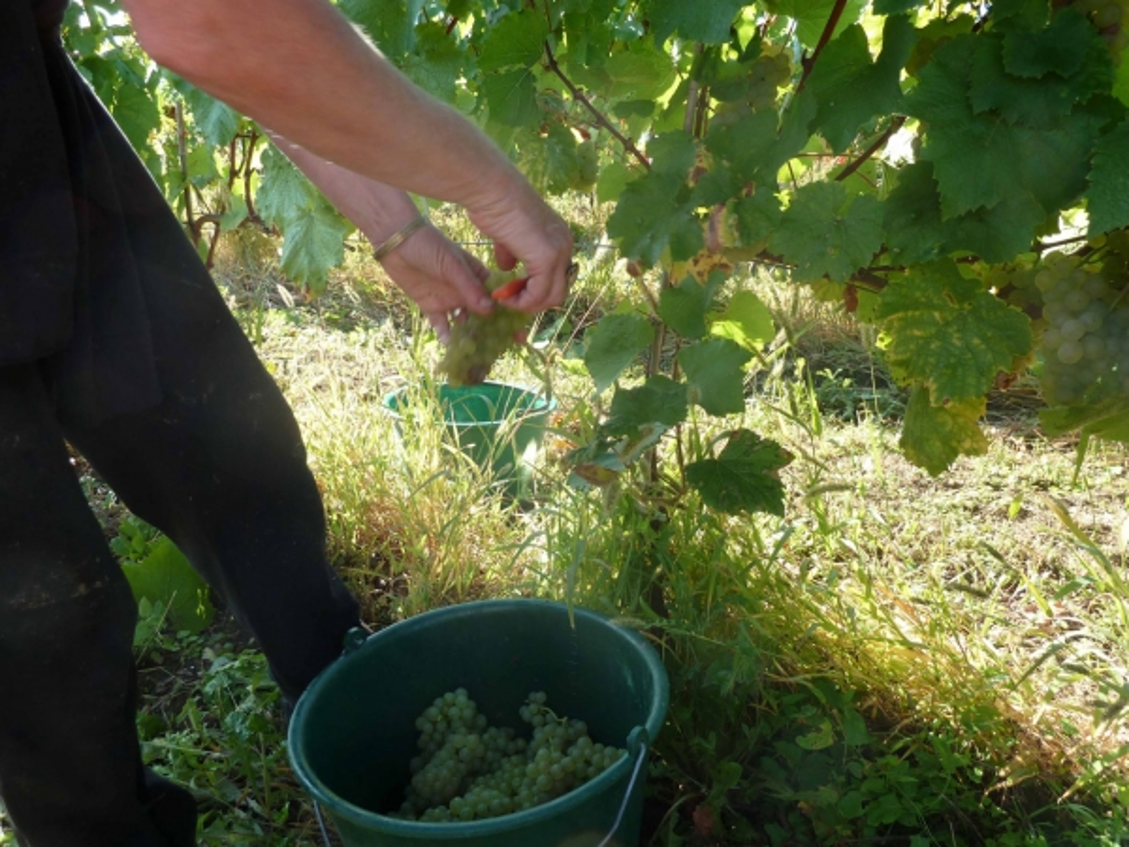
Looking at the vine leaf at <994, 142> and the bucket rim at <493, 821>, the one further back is the bucket rim.
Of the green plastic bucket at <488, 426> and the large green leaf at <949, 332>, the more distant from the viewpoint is the green plastic bucket.
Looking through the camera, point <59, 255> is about 132 cm away.
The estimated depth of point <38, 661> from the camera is 139 cm.
